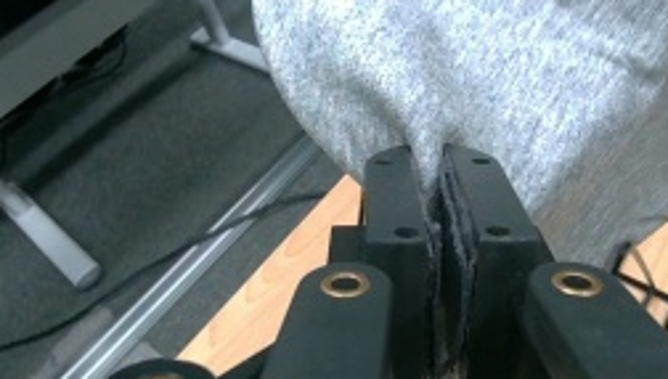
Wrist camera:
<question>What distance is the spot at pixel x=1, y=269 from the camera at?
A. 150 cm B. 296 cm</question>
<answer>A. 150 cm</answer>
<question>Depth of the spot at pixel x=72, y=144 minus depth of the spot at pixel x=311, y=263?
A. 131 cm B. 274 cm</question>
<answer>A. 131 cm</answer>
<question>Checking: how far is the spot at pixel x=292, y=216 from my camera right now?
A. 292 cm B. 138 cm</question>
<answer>B. 138 cm</answer>
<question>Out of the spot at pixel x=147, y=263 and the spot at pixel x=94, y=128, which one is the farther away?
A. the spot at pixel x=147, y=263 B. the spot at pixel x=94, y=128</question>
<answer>B. the spot at pixel x=94, y=128</answer>
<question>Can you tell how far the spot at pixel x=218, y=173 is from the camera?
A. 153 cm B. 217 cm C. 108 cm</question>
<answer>A. 153 cm</answer>
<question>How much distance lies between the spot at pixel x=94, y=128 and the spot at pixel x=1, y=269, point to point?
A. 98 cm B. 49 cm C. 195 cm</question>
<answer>B. 49 cm</answer>
